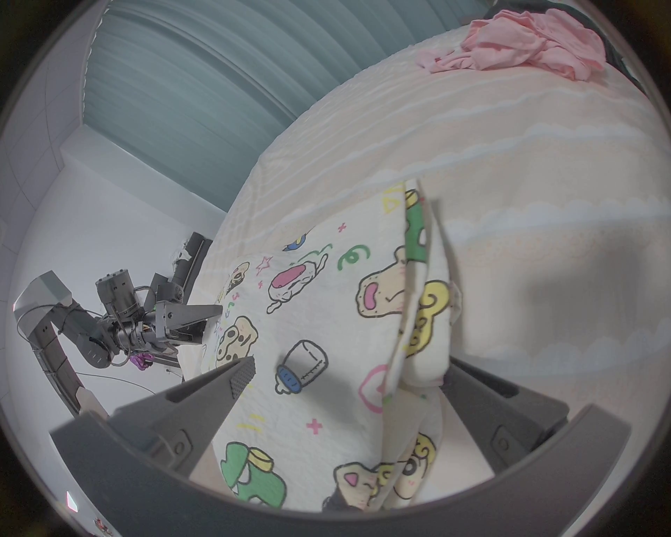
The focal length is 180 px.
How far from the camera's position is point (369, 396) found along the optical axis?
0.067 meters

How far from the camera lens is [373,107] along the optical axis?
27.4 centimetres

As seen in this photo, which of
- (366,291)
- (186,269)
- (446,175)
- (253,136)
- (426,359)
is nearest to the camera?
(426,359)

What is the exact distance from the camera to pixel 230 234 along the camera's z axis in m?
0.560

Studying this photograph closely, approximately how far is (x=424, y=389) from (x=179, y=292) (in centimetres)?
32.4

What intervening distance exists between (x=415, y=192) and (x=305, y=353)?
114 millimetres

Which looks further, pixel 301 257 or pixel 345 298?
pixel 301 257

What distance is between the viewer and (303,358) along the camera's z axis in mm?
95

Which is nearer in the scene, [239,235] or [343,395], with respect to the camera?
[343,395]

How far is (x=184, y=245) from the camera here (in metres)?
1.837

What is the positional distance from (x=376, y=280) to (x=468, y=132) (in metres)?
0.168

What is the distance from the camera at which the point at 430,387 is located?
0.228 feet

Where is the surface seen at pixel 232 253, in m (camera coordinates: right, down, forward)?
(-0.267, -0.039, 0.432)

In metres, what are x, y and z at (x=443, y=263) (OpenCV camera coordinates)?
(0.055, -0.003, 0.084)

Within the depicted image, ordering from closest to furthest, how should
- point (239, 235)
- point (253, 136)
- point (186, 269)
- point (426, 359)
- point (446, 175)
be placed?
point (426, 359), point (446, 175), point (239, 235), point (253, 136), point (186, 269)

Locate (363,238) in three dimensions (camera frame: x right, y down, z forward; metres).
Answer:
(0.017, -0.018, 0.107)

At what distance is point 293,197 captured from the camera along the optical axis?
0.306m

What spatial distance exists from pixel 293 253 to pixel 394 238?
9.4 cm

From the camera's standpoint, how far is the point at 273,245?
0.885ft

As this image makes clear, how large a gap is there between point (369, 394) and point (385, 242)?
2.96 inches

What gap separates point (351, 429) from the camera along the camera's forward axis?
6.2cm

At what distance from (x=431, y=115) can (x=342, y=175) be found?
0.449ft

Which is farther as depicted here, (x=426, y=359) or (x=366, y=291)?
(x=366, y=291)
